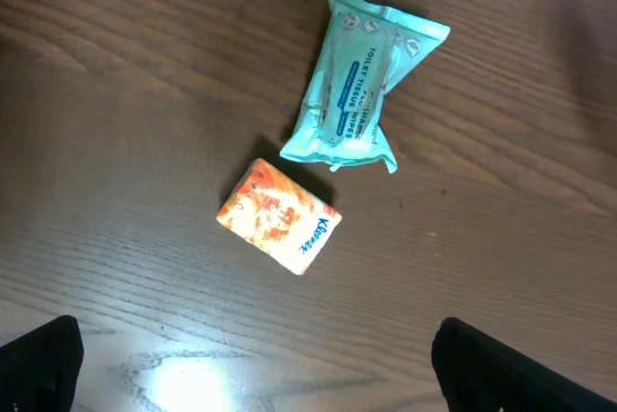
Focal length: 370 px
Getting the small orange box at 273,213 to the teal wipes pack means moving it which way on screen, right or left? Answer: right
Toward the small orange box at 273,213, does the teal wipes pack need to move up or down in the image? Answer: down
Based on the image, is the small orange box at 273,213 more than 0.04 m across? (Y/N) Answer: Y
